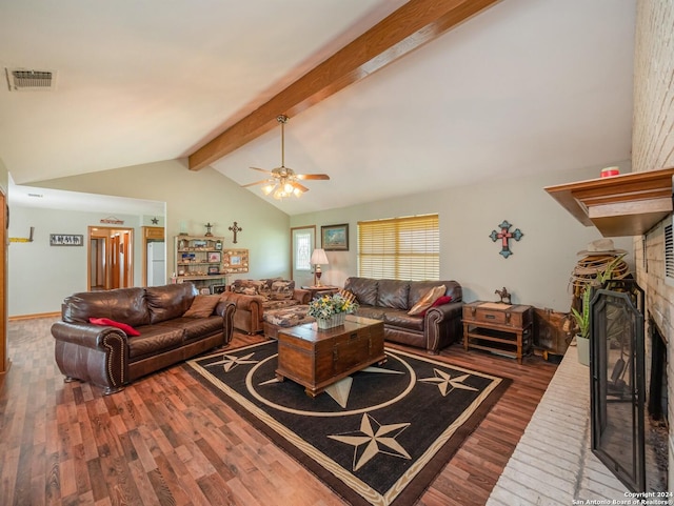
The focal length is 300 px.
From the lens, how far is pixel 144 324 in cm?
387

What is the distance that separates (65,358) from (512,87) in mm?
5206

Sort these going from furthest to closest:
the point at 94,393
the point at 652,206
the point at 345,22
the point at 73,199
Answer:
the point at 73,199 → the point at 94,393 → the point at 345,22 → the point at 652,206

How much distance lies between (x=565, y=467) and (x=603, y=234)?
153 cm

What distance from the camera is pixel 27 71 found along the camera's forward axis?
2.05 meters

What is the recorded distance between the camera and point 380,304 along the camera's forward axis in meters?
5.20

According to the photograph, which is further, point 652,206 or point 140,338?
point 140,338

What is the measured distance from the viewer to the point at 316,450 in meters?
2.06

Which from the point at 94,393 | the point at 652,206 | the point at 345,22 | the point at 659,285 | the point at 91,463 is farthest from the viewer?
the point at 94,393

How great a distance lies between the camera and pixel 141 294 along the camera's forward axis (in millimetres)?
3957

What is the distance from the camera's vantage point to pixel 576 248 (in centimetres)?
376

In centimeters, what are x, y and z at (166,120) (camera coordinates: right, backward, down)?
(-210, -365, -164)

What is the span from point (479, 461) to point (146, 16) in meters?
3.52

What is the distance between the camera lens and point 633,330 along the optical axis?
1256 mm

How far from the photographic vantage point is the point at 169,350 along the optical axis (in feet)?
11.4

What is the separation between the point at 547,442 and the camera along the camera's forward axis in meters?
1.67

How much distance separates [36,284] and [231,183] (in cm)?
459

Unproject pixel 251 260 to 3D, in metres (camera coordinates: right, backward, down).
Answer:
(-2.03, -7.02, 0.17)

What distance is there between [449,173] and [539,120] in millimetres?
1414

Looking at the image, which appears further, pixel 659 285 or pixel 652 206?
pixel 659 285

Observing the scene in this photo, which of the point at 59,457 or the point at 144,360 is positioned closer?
the point at 59,457

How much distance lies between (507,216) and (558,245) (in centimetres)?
74

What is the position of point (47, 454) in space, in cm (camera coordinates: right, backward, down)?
(-199, -204, 139)
